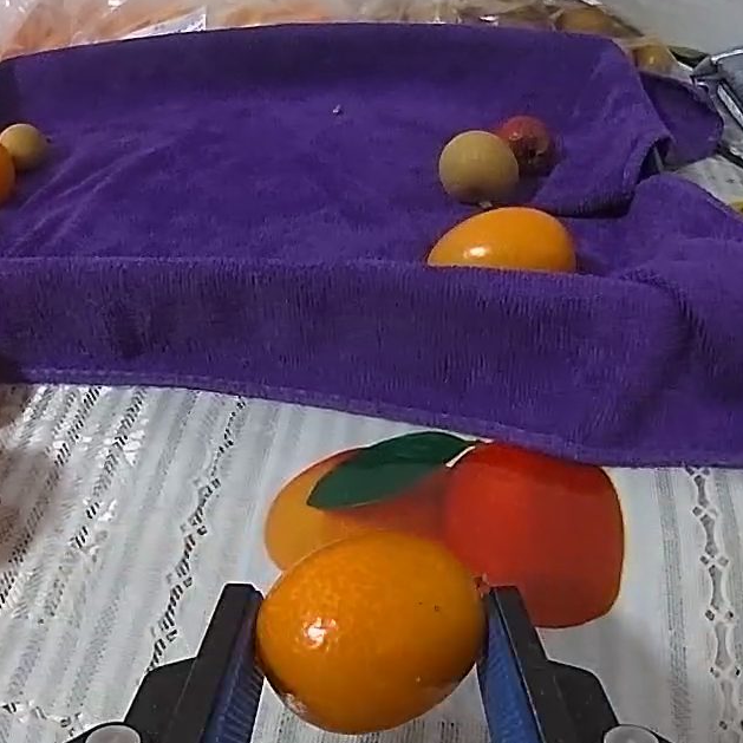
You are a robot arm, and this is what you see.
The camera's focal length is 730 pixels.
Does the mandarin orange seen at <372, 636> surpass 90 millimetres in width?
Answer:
no
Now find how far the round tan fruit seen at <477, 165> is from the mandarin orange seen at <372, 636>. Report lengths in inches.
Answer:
7.2 inches
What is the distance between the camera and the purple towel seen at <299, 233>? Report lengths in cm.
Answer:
24.4 centimetres
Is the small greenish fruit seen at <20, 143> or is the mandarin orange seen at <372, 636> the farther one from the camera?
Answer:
the small greenish fruit
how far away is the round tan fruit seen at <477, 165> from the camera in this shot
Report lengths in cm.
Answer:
23.8 centimetres
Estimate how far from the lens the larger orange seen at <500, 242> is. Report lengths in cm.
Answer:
19.1 centimetres
